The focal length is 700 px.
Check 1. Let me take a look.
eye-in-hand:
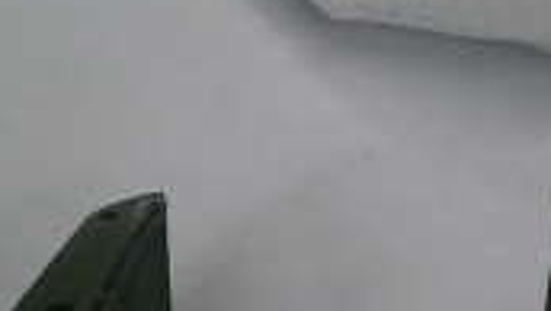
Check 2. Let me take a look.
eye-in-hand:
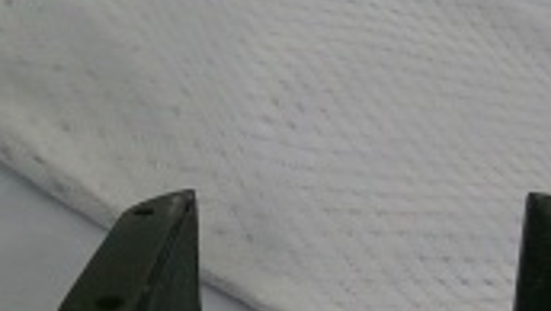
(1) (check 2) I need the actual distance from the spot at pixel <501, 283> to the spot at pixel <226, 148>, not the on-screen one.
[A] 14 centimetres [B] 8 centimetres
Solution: B
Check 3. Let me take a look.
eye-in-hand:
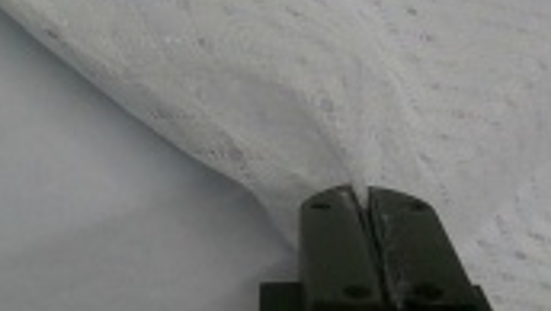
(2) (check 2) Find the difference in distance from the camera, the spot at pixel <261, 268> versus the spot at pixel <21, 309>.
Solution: 2 centimetres
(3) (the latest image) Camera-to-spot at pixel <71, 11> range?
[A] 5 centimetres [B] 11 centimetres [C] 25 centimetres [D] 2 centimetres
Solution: B
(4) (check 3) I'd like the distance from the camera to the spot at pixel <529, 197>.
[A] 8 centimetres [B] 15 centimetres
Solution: B
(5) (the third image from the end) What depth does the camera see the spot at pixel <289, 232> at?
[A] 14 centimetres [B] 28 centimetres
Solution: A
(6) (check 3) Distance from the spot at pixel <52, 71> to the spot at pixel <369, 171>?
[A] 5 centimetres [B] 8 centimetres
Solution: A
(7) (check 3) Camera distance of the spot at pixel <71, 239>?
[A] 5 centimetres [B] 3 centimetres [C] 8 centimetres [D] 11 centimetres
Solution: D
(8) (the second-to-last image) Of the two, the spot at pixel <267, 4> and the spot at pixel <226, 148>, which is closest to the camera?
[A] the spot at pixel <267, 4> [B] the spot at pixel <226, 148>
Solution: B
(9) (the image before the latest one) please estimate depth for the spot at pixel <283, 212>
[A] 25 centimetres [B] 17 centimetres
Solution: B
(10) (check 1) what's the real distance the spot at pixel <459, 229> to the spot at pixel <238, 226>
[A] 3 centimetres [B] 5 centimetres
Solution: B
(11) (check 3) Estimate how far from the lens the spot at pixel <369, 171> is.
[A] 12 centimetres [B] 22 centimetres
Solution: A
